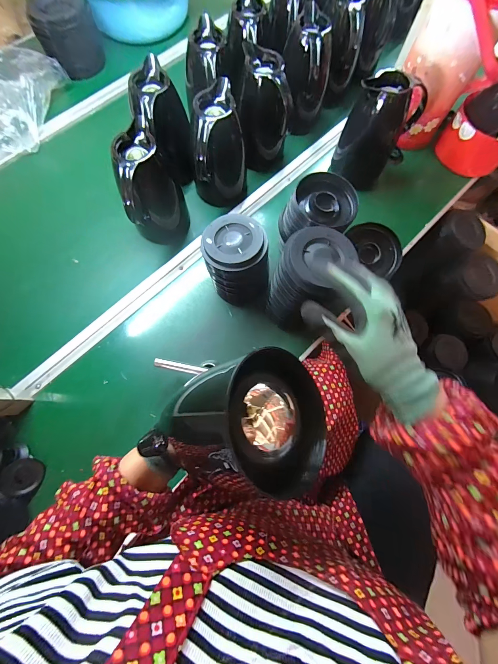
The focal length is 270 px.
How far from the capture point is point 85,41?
0.768 metres

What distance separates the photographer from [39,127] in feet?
2.329

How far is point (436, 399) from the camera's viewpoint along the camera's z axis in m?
0.258

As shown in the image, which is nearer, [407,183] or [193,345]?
[193,345]

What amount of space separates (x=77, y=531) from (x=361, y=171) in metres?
0.852

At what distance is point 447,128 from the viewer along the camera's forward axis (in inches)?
27.91

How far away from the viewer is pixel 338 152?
671mm

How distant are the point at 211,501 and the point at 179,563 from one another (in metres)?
0.186

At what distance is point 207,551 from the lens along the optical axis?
0.242 meters

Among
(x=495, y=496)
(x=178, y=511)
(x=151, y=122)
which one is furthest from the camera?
(x=151, y=122)

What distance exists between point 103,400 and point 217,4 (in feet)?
3.872

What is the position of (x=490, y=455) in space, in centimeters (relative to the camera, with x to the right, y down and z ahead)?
(21.0, 10.7, 23.6)

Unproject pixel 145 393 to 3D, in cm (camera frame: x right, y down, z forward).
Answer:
(-20.8, 12.3, 54.6)

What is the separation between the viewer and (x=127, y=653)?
0.167 m

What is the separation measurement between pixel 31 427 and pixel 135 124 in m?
0.604

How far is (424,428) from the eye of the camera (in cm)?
24.8

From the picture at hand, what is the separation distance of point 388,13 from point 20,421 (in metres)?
1.254

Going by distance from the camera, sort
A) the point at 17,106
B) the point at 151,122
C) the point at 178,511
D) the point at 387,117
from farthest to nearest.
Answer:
1. the point at 17,106
2. the point at 387,117
3. the point at 151,122
4. the point at 178,511

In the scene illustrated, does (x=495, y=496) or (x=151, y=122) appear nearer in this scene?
(x=495, y=496)

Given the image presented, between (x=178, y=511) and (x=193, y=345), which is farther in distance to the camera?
(x=193, y=345)

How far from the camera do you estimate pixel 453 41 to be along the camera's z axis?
54.4cm

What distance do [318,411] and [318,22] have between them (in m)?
0.836

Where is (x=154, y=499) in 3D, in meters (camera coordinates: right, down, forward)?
(-0.117, 0.207, 0.337)
